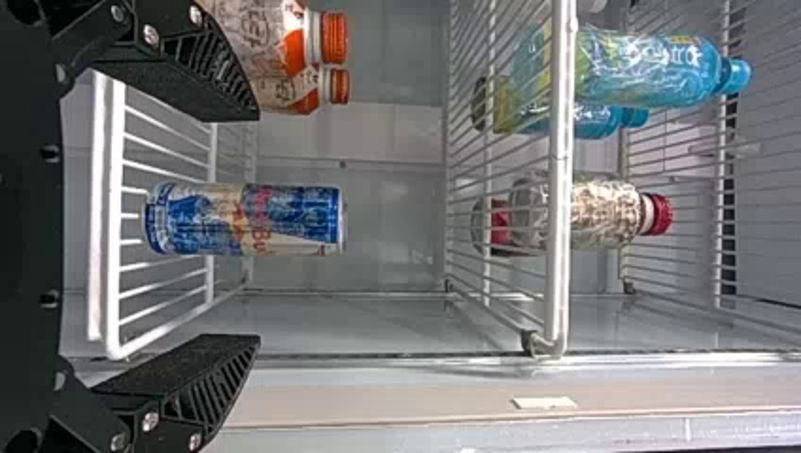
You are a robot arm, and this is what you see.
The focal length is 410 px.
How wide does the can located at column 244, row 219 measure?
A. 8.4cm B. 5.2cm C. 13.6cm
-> B.
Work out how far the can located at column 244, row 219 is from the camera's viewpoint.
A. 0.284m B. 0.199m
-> A.
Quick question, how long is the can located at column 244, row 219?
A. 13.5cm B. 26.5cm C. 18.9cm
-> A.
